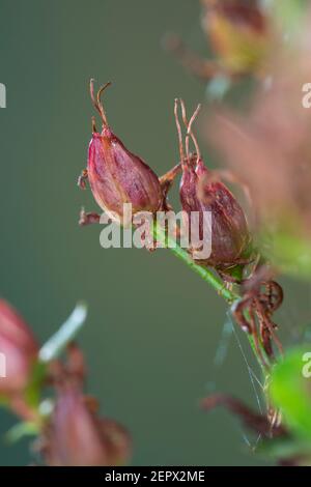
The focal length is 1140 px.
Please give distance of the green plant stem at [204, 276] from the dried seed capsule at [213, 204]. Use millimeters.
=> 6 millimeters
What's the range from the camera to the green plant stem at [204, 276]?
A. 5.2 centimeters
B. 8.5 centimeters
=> B
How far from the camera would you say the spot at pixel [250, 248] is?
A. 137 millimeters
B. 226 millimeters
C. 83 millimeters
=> C
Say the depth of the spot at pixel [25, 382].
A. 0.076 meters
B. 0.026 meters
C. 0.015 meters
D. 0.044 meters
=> A
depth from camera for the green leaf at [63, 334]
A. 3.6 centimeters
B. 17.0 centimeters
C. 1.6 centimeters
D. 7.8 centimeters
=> D
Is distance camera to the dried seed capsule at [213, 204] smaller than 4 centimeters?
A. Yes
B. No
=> B
